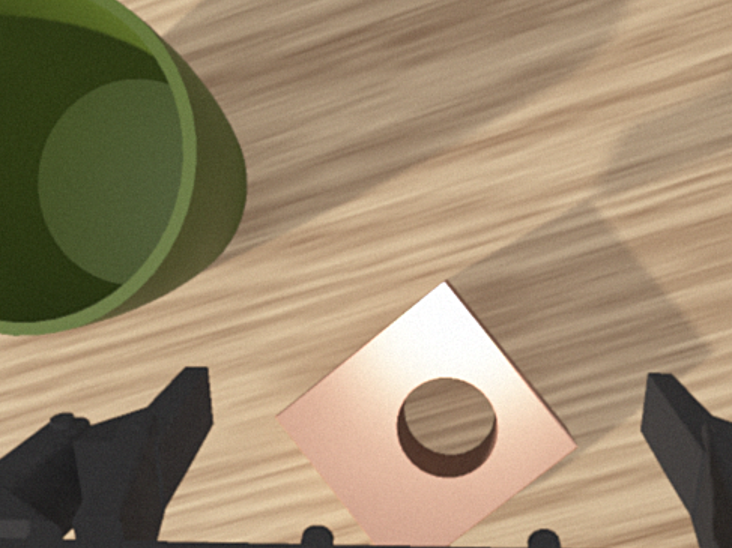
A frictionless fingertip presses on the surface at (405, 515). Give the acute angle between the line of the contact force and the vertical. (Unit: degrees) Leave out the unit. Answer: 0
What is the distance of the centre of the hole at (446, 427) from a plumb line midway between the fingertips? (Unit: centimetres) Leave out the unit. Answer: 1.5
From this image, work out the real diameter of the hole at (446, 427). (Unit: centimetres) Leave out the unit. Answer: 3.0
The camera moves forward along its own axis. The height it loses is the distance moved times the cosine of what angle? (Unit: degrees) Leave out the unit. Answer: 9
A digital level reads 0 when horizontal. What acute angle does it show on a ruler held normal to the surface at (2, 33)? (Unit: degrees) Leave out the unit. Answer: 5
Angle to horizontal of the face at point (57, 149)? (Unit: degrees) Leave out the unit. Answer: 0
